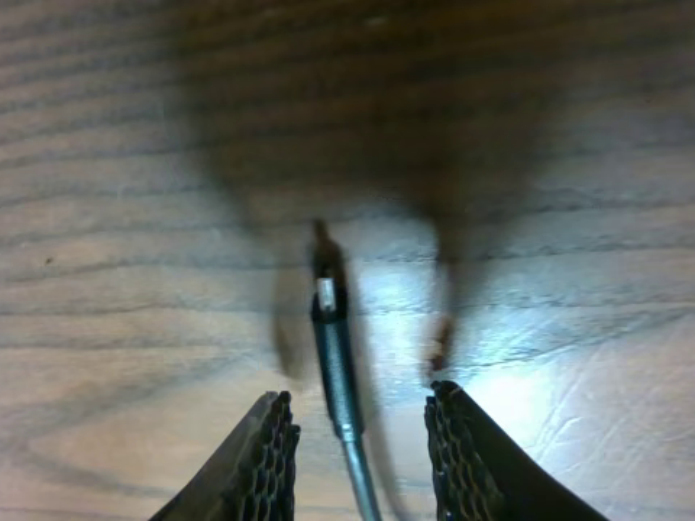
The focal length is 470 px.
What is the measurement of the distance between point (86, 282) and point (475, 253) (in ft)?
0.241

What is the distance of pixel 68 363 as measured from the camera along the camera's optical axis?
107 millimetres

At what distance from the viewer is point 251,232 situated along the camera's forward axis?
80mm

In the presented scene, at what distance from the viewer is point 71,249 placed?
0.282 ft

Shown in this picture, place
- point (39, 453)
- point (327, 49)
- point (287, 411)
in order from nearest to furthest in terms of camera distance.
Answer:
point (327, 49) < point (287, 411) < point (39, 453)

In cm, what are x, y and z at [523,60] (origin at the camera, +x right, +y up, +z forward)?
(2.2, 2.5, 5.9)

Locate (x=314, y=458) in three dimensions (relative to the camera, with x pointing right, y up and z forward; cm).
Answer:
(-0.8, -5.1, 12.0)

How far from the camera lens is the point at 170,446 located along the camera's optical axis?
125 millimetres

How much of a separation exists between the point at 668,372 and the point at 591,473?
0.038 m

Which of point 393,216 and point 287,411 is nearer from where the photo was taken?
point 393,216

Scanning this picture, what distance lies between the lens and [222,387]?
0.107 meters

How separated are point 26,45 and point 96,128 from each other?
13 millimetres

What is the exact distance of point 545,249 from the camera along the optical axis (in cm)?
7.6

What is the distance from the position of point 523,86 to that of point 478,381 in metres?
0.060

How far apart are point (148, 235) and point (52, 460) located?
0.325 ft

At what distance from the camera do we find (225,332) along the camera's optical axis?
0.096m

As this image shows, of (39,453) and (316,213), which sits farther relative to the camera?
(39,453)

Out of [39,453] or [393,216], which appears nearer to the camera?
[393,216]

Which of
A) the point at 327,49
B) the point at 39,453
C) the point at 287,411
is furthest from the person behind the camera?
the point at 39,453

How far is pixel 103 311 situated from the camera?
0.313 ft

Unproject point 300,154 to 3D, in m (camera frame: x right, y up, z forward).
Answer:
(-0.007, 0.016, 0.070)

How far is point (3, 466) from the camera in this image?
14.2 centimetres

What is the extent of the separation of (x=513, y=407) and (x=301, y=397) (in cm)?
4.6
